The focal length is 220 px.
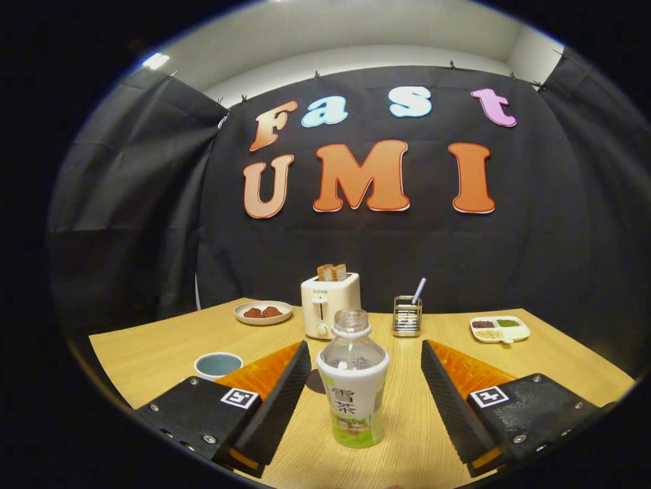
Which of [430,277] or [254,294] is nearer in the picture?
[430,277]

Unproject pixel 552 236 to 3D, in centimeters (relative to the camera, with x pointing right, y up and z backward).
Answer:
(72.0, 4.5, -43.4)

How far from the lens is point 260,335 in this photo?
457 mm

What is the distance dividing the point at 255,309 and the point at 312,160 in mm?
611

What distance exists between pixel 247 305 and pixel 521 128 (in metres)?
1.22

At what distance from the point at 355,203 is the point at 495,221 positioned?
17.69 inches

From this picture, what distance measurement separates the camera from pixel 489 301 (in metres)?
0.52

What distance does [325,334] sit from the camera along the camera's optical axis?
0.44m

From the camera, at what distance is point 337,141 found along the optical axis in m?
0.75

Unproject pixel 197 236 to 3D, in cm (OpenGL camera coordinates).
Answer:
(-67.6, 5.3, -102.6)

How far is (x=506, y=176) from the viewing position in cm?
51.1

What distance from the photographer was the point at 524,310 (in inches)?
16.42

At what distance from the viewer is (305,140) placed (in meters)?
0.81

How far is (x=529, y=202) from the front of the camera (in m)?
0.47

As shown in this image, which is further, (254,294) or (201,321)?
(254,294)

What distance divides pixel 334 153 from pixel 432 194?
0.38 metres

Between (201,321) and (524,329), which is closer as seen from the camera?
(524,329)
